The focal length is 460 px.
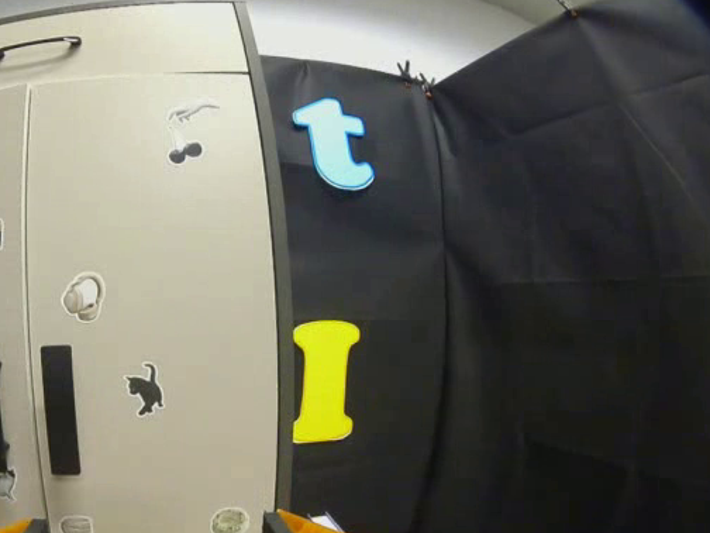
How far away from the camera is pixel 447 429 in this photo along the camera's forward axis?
120.9 cm

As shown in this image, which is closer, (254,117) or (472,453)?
(254,117)

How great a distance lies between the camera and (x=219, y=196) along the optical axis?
18.18 inches

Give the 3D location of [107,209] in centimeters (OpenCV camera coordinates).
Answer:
(-24.5, -7.2, 40.8)

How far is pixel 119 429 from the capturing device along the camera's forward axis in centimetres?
37.5

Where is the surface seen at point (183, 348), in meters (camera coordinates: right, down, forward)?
(-0.167, 0.093, 0.416)

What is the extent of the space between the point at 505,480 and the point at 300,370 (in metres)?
0.624

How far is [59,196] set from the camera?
1.278ft

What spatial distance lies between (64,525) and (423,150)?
1366 millimetres

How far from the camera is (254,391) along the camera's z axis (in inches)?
17.34

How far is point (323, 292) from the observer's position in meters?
1.127

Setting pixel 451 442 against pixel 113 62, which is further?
pixel 451 442

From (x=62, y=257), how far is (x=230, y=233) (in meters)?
0.178

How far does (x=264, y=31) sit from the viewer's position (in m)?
1.285

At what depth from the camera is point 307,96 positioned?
4.033ft

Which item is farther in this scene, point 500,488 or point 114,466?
point 500,488

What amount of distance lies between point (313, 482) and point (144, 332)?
858mm

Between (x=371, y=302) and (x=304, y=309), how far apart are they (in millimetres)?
188

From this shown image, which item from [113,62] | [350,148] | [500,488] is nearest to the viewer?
[113,62]

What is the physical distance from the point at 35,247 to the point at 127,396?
0.202 metres

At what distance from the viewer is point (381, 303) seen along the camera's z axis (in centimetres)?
119.9

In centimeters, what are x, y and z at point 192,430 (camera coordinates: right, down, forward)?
(-15.4, 18.8, 40.6)

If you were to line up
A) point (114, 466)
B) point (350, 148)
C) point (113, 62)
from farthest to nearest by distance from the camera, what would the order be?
point (350, 148) > point (113, 62) > point (114, 466)
